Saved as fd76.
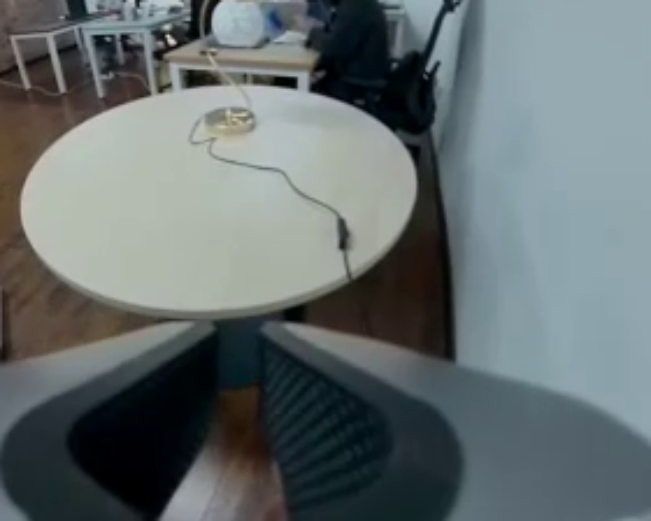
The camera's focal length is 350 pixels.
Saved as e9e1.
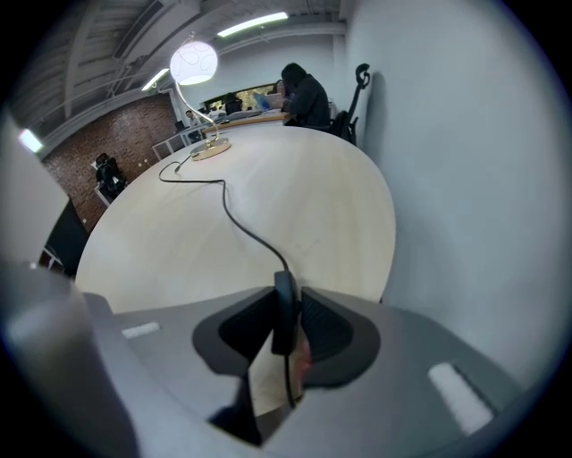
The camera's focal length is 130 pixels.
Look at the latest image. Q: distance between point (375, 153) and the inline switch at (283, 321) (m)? ~1.199m
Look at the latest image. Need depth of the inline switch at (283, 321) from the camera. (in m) Roughly 0.088m from the viewpoint.
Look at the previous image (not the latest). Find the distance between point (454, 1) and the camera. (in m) I'd say 1.345m.
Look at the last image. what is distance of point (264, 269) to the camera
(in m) Maybe 0.125m.
